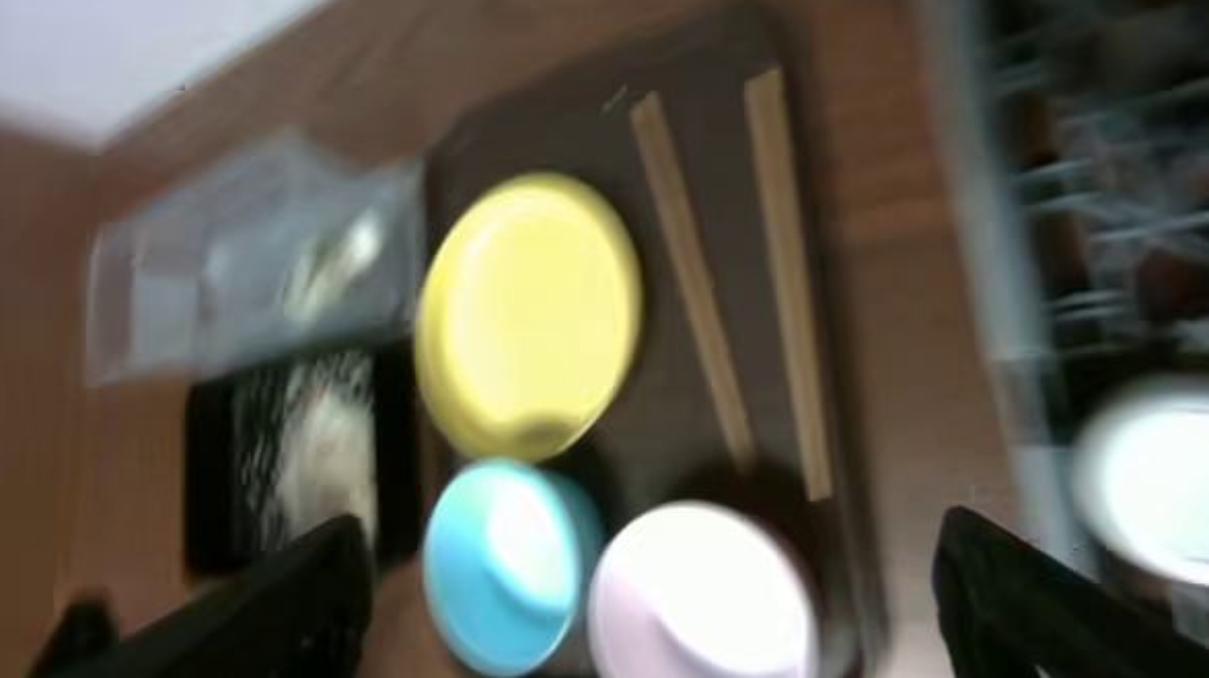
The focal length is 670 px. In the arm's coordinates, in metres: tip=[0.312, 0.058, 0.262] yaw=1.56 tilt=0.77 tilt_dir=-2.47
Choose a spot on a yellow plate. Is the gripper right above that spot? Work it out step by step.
Yellow plate: pixel (527, 313)
Going straight down, the gripper lands at: (931, 465)
Offset right in the picture ~ -0.251 m
Offset up in the picture ~ 0.093 m
Picture right, in the arm's axes = (cos(yaw), sin(yaw)) = (cos(1.56), sin(1.56)) = (0.011, 1.000)
Picture up, in the arm's axes = (-sin(yaw), cos(yaw)) = (-1.000, 0.011)
Move = offset right * picture right + offset up * picture up = -0.251 * (0.011, 1.000) + 0.093 * (-1.000, 0.011) = (-0.096, -0.250) m
Goal = tip + move = (0.312, 0.058) + (-0.096, -0.250) = (0.216, -0.192) m
Distance to move = sqrt((-0.096)**2 + (-0.250)**2) = 0.268 m
Lined up (within 0.02 m)? 0.268 >= 0.02, so no
